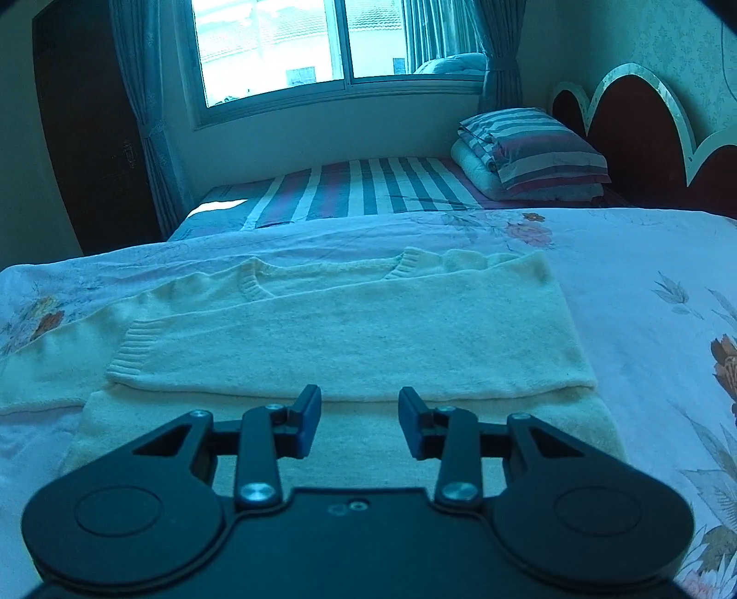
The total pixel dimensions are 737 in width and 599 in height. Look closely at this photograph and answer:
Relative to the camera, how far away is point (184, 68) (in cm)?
134.1

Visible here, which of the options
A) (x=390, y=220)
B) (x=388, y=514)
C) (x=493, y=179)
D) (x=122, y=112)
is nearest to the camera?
(x=388, y=514)

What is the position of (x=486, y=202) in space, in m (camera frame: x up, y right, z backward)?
(0.416, 0.474, -1.184)

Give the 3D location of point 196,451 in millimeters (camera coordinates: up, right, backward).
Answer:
(-33, -39, -71)

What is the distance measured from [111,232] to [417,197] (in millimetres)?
1981

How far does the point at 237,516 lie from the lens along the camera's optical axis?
0.050 metres

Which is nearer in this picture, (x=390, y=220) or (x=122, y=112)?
(x=390, y=220)

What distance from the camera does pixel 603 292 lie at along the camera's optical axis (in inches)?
10.45

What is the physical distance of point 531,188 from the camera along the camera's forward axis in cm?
111.5

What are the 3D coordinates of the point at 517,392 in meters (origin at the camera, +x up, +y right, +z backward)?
(-0.049, 0.097, -0.193)

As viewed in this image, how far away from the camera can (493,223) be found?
395 millimetres

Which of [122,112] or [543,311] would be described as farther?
[122,112]

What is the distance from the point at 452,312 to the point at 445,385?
0.246ft

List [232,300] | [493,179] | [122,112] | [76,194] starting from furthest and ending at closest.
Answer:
[76,194], [122,112], [493,179], [232,300]

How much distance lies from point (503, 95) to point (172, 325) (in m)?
1.901

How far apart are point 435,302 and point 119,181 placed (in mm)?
2231

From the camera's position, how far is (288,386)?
21.8 centimetres

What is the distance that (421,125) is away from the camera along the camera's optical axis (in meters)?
1.643

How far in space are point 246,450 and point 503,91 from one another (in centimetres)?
198.4

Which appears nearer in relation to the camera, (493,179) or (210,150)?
(493,179)

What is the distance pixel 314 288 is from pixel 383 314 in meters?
0.078

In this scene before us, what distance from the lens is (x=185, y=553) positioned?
0.126 feet

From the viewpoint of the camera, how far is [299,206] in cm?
130.9
